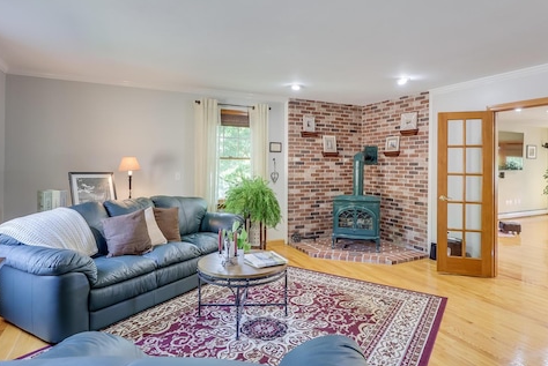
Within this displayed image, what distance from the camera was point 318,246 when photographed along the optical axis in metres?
5.20

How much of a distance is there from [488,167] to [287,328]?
301cm

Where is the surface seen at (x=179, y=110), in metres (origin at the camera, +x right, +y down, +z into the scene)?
(-1.34, -1.05, 4.79)

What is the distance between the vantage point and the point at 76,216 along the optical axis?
3244 mm

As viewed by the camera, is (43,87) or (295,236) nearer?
(43,87)

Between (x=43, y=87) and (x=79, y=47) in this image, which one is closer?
(x=79, y=47)

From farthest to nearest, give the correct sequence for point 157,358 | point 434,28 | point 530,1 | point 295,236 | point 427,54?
1. point 295,236
2. point 427,54
3. point 434,28
4. point 530,1
5. point 157,358

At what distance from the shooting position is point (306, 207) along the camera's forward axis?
5647 mm

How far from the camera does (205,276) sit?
2.66 meters

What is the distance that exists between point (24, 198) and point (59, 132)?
33.8 inches

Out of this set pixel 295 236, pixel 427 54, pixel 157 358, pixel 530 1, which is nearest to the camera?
pixel 157 358

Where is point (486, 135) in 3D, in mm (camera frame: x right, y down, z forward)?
(2523, -569, 3947)

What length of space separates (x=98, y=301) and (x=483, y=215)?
407 centimetres

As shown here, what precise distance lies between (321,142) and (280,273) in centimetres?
332

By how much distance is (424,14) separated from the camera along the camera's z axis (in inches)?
87.9

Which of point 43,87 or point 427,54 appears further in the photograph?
point 43,87

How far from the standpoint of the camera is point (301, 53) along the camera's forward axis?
10.3ft

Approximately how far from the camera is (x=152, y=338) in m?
2.56

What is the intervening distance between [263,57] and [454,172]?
9.14 feet

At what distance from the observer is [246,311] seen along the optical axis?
3.05 m

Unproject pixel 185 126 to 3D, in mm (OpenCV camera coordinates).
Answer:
(-1261, -820, 4833)

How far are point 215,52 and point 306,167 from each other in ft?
9.37

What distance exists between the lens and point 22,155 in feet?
13.2
